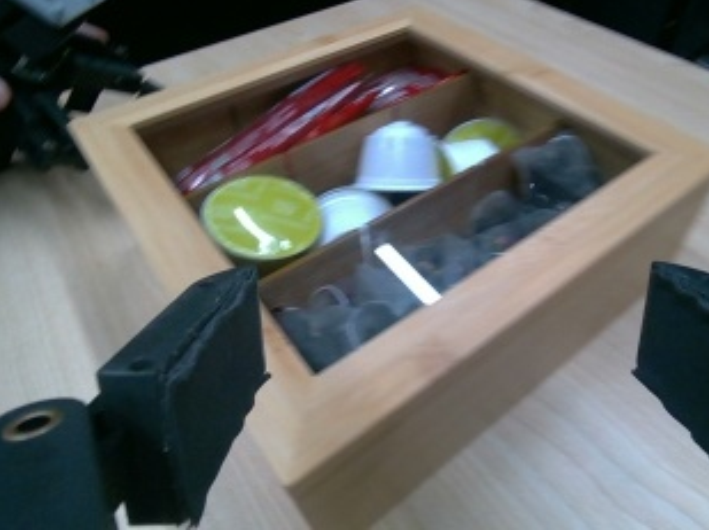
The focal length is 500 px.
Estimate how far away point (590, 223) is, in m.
0.199
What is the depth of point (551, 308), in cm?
18.7
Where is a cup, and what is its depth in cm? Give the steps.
Pixel: (400, 147)
Endpoints: (361, 157), (437, 157)
Apparent size = 437 - 361 = 76 px
True size ≈ 4.0 cm
Depth = focal length · true size / apparent size = 500 · 4.0 / 76 = 26.3 cm
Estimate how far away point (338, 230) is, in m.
0.236
